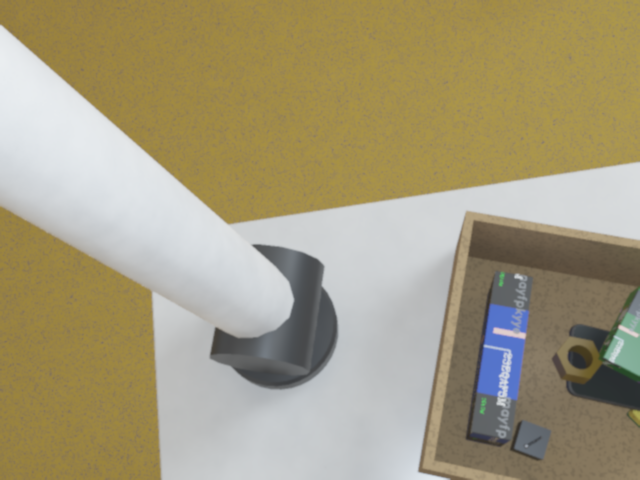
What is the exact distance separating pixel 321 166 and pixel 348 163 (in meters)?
0.064

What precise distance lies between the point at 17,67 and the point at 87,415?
1357 mm

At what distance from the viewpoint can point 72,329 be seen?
1.652m

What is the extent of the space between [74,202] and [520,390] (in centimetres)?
55.7

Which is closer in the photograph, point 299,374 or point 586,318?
point 299,374

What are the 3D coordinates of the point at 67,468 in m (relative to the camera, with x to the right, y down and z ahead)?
(-0.537, 0.486, 1.550)

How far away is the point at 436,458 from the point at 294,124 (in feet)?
3.722

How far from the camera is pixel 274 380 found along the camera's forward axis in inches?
31.35

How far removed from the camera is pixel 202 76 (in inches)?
72.68

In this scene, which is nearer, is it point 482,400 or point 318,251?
point 482,400

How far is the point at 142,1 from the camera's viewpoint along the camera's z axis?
6.364 ft

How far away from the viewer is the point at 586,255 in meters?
0.773

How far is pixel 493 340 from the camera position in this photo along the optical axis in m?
0.733

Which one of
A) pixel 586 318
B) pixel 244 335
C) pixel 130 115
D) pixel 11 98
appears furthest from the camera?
pixel 130 115

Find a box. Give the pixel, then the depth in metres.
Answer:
(499, 360), 0.725 metres

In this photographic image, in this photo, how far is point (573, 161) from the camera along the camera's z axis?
1684 millimetres

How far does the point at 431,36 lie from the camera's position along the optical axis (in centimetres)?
182.8

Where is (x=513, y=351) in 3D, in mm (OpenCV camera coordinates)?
(193, 111, 727)
